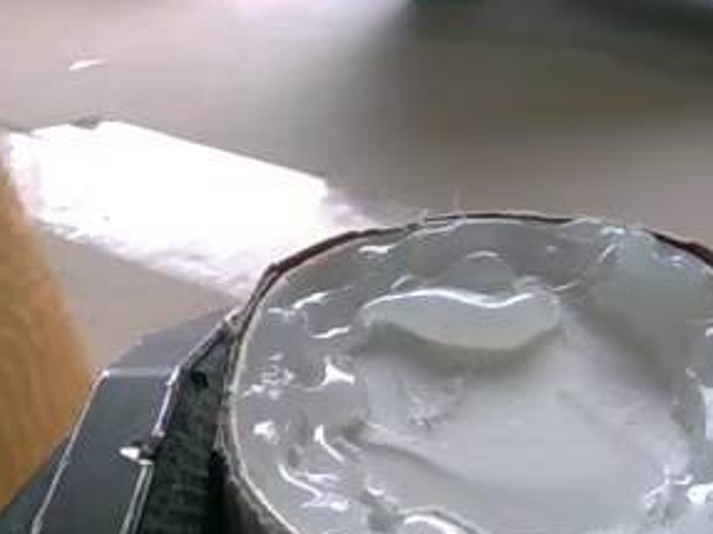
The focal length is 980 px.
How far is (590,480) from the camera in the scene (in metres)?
0.08

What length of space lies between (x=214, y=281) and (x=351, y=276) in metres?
0.15

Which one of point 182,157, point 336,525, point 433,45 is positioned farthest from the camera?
point 433,45

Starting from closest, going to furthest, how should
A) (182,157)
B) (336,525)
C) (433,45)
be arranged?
(336,525)
(182,157)
(433,45)

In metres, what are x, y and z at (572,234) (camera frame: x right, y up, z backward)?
(0.022, 0.003, -0.098)

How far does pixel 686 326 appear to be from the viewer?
87mm

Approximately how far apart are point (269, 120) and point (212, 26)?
9.2cm

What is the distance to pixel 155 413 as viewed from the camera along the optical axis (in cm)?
7.5

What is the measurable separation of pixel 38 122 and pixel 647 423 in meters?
0.27

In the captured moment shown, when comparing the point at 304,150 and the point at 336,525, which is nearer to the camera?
the point at 336,525

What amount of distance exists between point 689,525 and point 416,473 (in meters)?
0.02

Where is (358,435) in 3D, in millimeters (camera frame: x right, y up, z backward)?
(0, -14, -81)

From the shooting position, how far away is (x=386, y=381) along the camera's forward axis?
0.284ft

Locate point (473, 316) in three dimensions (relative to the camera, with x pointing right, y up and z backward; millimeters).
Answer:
(11, -5, -92)

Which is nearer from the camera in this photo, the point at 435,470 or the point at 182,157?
the point at 435,470

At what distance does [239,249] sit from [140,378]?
0.17 meters

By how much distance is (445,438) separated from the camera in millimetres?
81

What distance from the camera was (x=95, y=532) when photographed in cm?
6.5

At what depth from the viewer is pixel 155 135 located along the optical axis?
11.88 inches

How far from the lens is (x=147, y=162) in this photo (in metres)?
0.29

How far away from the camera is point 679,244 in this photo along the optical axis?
93 millimetres

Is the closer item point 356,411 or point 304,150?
point 356,411
